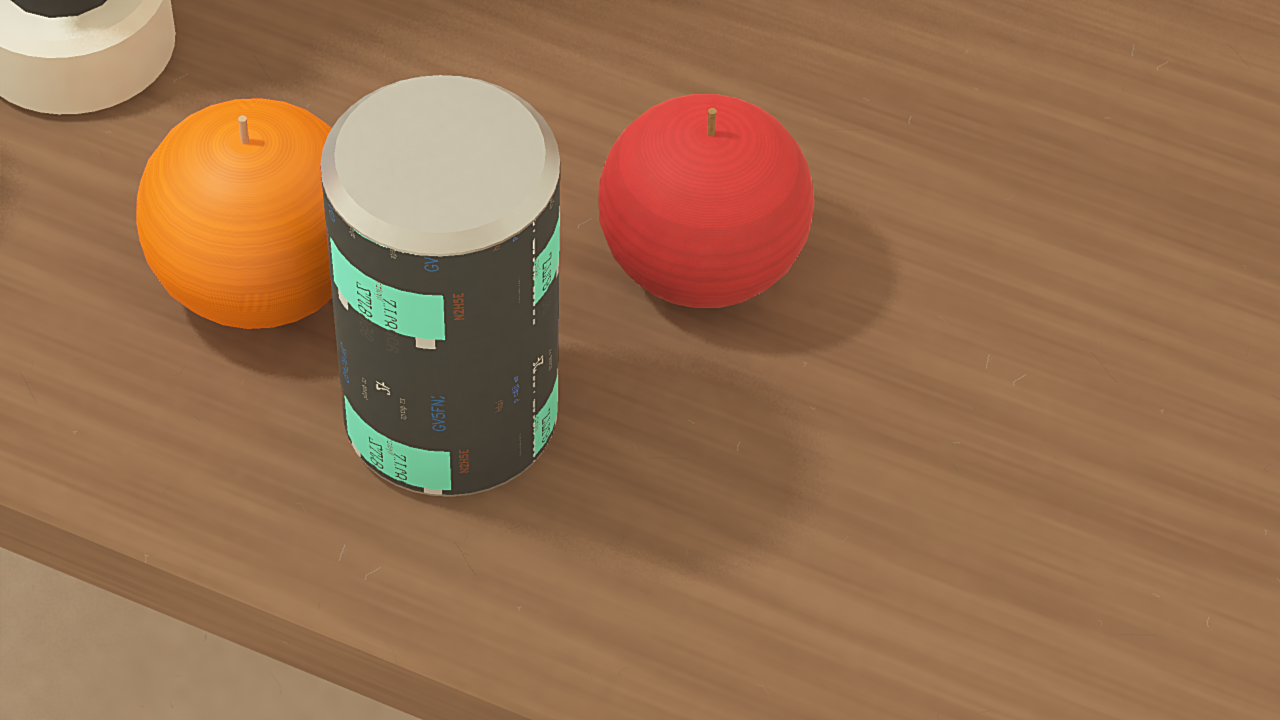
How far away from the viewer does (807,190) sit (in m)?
0.867

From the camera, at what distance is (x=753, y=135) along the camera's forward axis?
0.857m

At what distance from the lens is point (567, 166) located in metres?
0.928

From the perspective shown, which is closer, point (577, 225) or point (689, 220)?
point (689, 220)

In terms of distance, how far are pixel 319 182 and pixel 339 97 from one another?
108 millimetres

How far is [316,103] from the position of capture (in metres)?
0.942

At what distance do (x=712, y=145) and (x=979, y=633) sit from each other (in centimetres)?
16.8

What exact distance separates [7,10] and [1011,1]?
345 millimetres

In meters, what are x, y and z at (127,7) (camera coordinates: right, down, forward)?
(-0.169, -0.116, 0.919)

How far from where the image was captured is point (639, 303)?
35.18 inches

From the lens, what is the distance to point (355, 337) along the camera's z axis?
797 mm

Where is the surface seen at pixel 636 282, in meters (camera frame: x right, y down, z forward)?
(-0.001, -0.024, 0.881)

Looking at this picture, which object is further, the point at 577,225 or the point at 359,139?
the point at 577,225

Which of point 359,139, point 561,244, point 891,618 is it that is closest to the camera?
point 359,139

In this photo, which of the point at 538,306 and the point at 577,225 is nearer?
the point at 538,306

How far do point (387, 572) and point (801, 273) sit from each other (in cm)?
17.4

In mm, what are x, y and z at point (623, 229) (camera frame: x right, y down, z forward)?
(-5, -40, 860)

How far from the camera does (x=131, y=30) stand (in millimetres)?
917

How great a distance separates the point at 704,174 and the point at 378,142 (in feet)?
0.396

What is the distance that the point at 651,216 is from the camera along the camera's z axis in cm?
85.1

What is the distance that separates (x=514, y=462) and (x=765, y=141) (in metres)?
0.126

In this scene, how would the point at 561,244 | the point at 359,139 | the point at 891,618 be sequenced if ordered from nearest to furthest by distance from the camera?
the point at 359,139, the point at 891,618, the point at 561,244

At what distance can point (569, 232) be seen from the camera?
911 millimetres
